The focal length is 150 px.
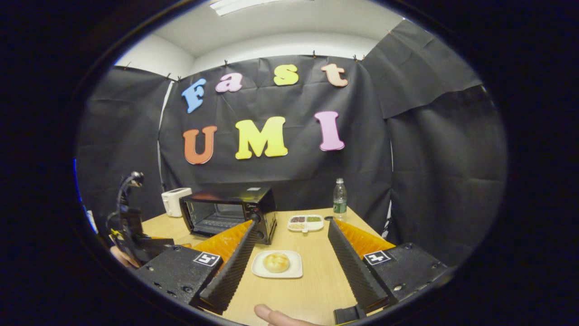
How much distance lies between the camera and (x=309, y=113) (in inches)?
37.16

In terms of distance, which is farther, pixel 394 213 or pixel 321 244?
pixel 394 213

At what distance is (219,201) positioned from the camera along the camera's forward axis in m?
0.420

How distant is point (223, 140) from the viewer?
3.058 feet

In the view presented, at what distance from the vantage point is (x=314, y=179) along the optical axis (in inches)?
35.75

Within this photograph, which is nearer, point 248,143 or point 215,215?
point 215,215

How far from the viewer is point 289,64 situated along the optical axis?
0.958 m

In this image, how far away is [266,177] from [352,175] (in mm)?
565

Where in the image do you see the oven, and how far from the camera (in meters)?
(228,209), 0.627 meters

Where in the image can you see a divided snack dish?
(306, 222)

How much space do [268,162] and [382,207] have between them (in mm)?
917

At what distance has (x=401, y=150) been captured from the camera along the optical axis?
735mm

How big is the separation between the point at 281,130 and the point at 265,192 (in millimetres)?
563

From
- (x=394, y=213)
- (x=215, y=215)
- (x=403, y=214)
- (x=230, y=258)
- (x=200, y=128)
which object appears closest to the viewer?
(x=230, y=258)

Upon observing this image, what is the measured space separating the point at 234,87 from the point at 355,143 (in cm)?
104.6

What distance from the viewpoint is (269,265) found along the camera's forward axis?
272 millimetres

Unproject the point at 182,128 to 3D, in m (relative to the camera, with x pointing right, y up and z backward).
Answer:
(-0.900, 0.349, -0.902)

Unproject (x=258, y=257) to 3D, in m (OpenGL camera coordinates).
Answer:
(-0.103, -0.331, -0.364)

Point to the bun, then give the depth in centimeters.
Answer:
[276, 262], 27.8 centimeters

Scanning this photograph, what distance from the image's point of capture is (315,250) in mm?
395
